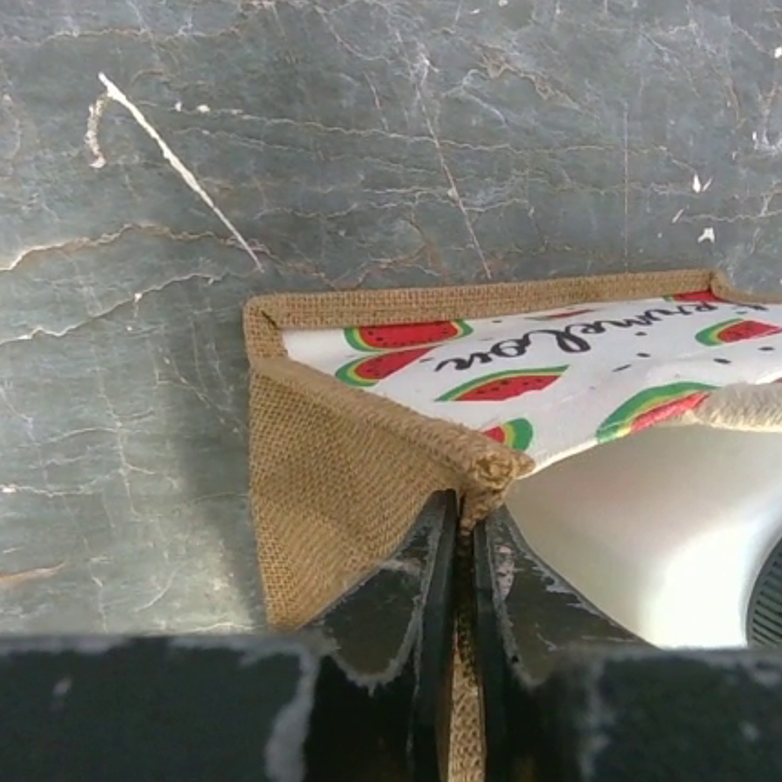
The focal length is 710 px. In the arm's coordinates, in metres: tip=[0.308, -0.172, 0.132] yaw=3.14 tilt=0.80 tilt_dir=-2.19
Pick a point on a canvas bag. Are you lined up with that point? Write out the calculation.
Canvas bag: at (376, 414)
Going straight down, the gripper lands at: (290, 395)
Gap right in the picture ≈ -0.010 m (measured parallel to the ground, though from here the point appears right of the landing spot)
Gap up in the picture ≈ 0.016 m (measured parallel to the ground, though from here the point appears below the landing spot)
Picture right, in the arm's axes = (cos(yaw), sin(yaw)) = (cos(3.14), sin(3.14)) = (-1.000, 0.002)
Picture up, in the arm's axes = (-sin(yaw), cos(yaw)) = (-0.002, -1.000)
Move = gap right · picture right + gap up · picture up = -0.010 · (-1.000, 0.002) + 0.016 · (-0.002, -1.000) = (0.010, -0.016) m
Target = tip + move = (0.308, -0.172) + (0.010, -0.016) = (0.318, -0.188) m
Distance to move = √(0.010² + (-0.016)²) = 0.019 m
Lined up (within 0.02 m)? 0.019 < 0.02, so yes
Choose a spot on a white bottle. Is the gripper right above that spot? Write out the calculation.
White bottle: at (664, 524)
Going straight down, the gripper lands at: (290, 395)
Gap right in the picture ≈ 0.022 m
Gap up in the picture ≈ 0.003 m
Picture right, in the arm's axes = (cos(yaw), sin(yaw)) = (cos(3.14), sin(3.14)) = (-1.000, 0.002)
Picture up, in the arm's axes = (-sin(yaw), cos(yaw)) = (-0.002, -1.000)
Move = gap right · picture right + gap up · picture up = 0.022 · (-1.000, 0.002) + 0.003 · (-0.002, -1.000) = (-0.022, -0.003) m
Target = tip + move = (0.308, -0.172) + (-0.022, -0.003) = (0.286, -0.175) m
Distance to move = √((-0.022)² + (-0.003)²) = 0.022 m
Lined up (within 0.02 m)? 0.022 ≥ 0.02, so no
